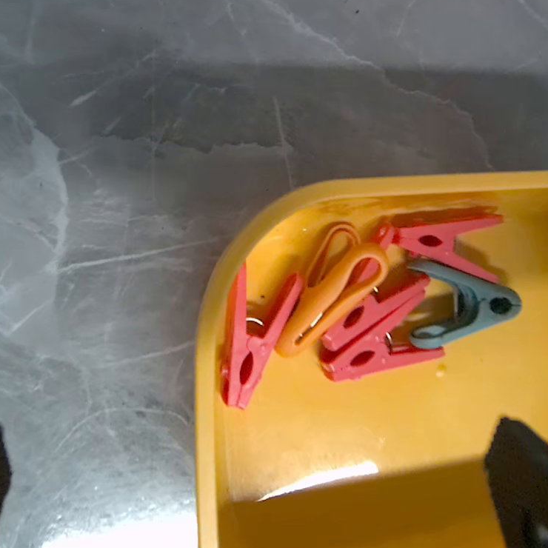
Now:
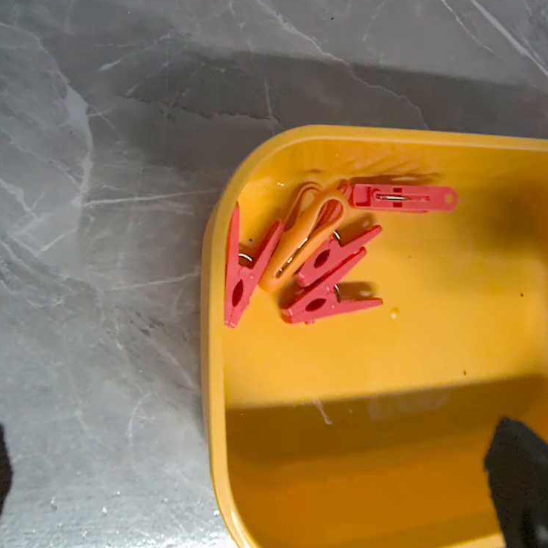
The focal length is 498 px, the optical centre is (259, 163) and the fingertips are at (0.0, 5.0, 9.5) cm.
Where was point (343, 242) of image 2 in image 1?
[382, 296]
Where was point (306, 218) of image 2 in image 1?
[333, 276]
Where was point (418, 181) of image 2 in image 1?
[472, 214]
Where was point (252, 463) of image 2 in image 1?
out of view
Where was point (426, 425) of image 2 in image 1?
[481, 500]
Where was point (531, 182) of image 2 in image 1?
out of view
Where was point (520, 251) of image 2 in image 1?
out of view
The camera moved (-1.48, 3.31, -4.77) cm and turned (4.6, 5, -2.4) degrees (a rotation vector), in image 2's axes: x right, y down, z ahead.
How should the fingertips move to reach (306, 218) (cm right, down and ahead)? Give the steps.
Same point in image 1: (333, 276)
Lens distortion: small
With the camera's turn undone = (333, 276) rotated by (-4.6, -5, 2.4) degrees = (284, 320)
Shift in y = 320 − 218 = 102 px
Pixels from centre = 320 − 163 = 157 px
Depth = (focal length × move down − pixels from centre × move ahead) / shift = (498 × 3.31 − 157 × (-4.77)) / 102 = (1648.38 − (-748.89)) / 102 = 2397.27 / 102 = 23.5 cm
Right of the camera ≈ 2.2 cm
Down from the camera ≈ 2.4 cm
Offset = (right, down, depth) − fingertips = (2.2, 2.4, 23.5) − (0.0, 5.0, 9.5) = (2.2, -2.6, 14.0) cm
Between the fingers? no
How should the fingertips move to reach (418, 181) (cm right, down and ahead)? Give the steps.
Same point in image 1: (472, 214)
Lens distortion: small
With the camera's turn undone = (472, 214) rotated by (-4.6, -5, 2.4) degrees = (421, 260)
Shift in y = 260 − 181 = 79 px
Pixels from centre = 260 − 163 = 97 px
Depth = (focal length × move down − pixels from centre × move ahead) / shift = (498 × 3.31 − 97 × (-4.77)) / 79 = (1648.38 − (-462.69)) / 79 = 2111.07 / 79 = 26.7 cm
Right of the camera = (x − centre x) × depth / focal length = (418 − 259) × 26.7 / 498 = 8.5 cm
Down from the camera = (y − centre y) × depth / focal length = (181 − 163) × 26.7 / 498 = 1.0 cm
Offset = (right, down, depth) − fingertips = (8.5, 1.0, 26.7) − (0.0, 5.0, 9.5) = (8.5, -4.0, 17.2) cm
Between the fingers? no
